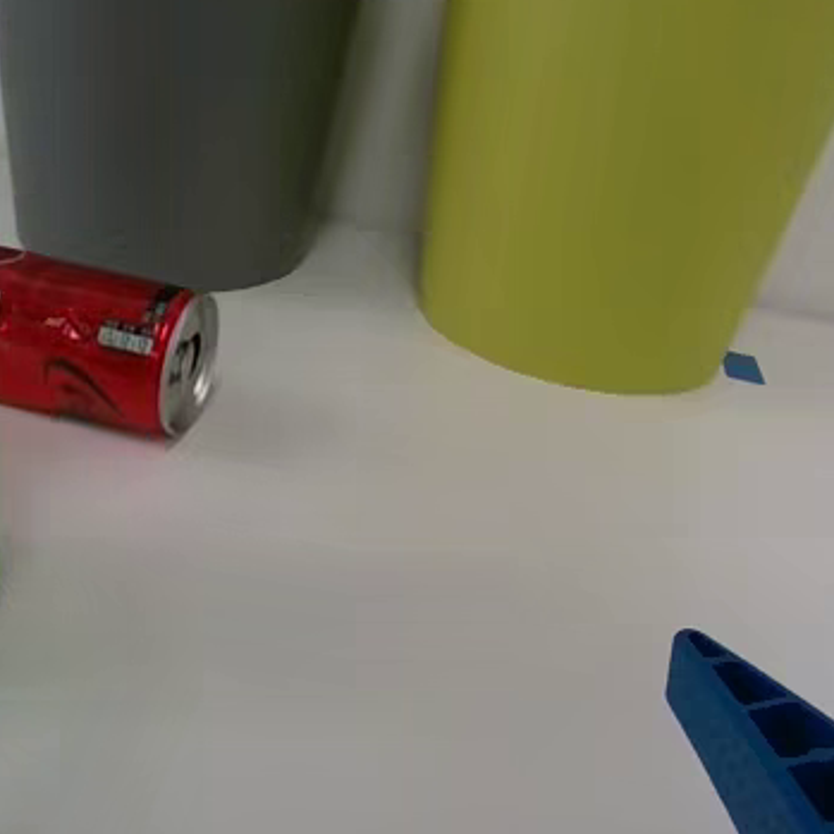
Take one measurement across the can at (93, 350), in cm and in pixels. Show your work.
Real size ≈ 5.1 cm
Endpoints: (80, 415), (110, 273)
Size in pixels = √((110 - 80)² + (415 - 273)²) = 145 px
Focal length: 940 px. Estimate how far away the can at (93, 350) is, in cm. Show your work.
Distance = focal length × real size / size in pixels = 940 × 5.1 / 145 = 33.1 cm
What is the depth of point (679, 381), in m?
0.432
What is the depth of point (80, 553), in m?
0.276
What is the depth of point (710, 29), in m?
0.343
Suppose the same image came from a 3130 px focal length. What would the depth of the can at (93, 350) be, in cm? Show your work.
Distance = focal length × real size / size in pixels = 3130 × 5.1 / 145 = 110.1 cm
